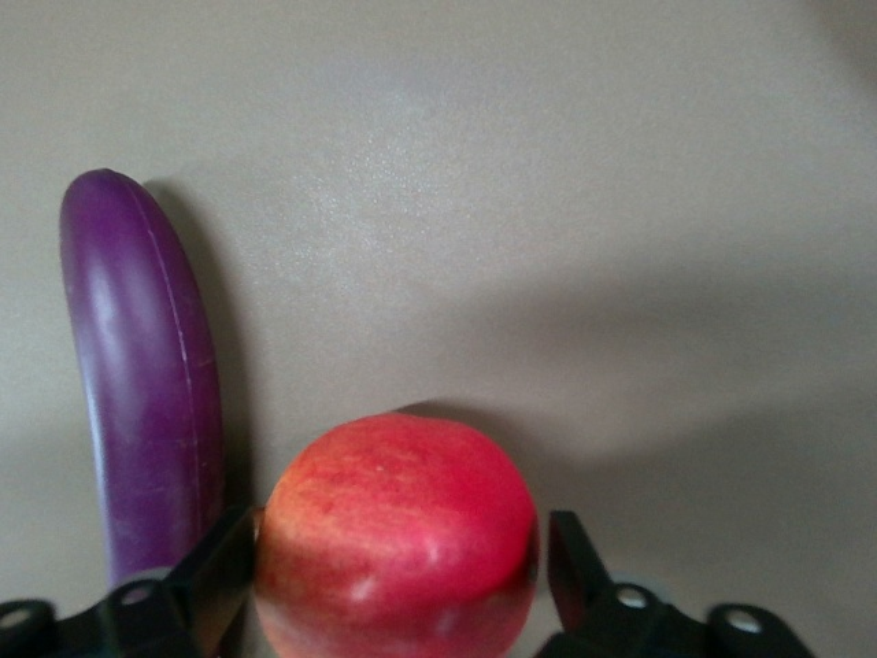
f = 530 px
**Please report the distance between the fingertips and the red apple. Answer in inches.**
about 1.5 in

